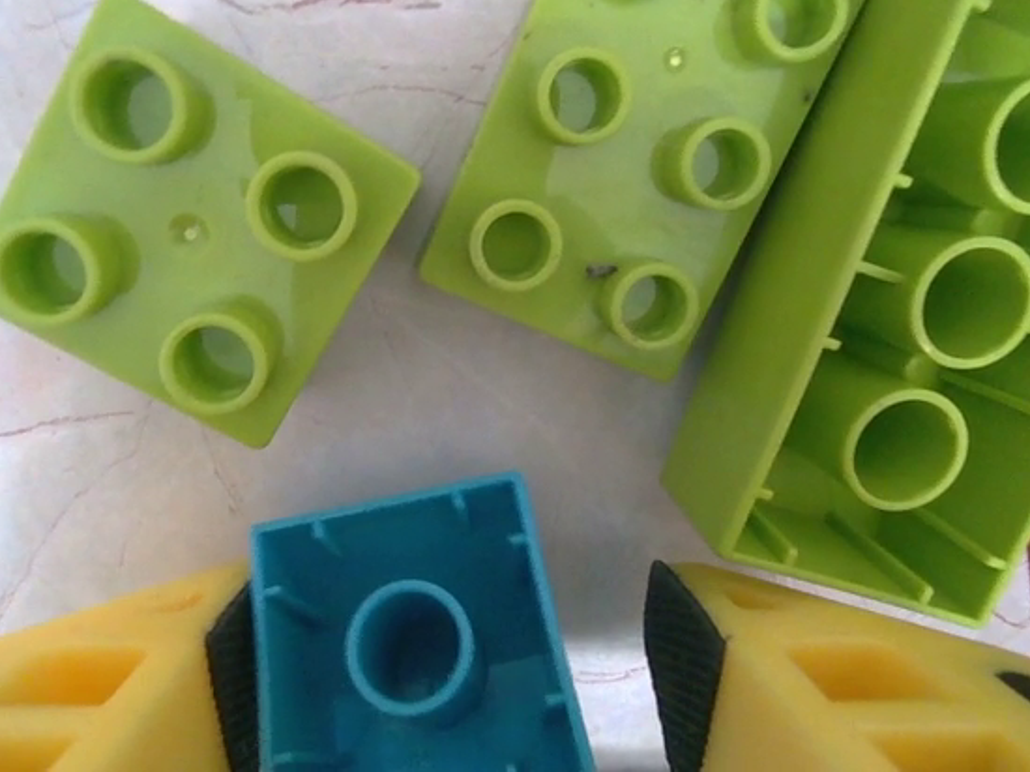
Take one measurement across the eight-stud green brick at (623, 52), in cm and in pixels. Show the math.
Physical size ≈ 3.1 cm
Endpoints: (530, 8), (795, 135)
Apparent size = sqrt((795 - 530)^2 + (135 - 8)^2) = 294 px
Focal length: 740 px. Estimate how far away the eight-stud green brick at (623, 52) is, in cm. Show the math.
Distance from the camera = focal length * physical size / apparent size = 740 * 3.1 / 294 = 7.8 cm
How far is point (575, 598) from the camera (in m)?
0.099
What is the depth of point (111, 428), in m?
0.089
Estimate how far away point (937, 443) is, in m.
0.075
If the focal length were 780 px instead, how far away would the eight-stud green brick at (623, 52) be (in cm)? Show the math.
Distance from the camera = focal length * physical size / apparent size = 780 * 3.1 / 294 = 8.2 cm
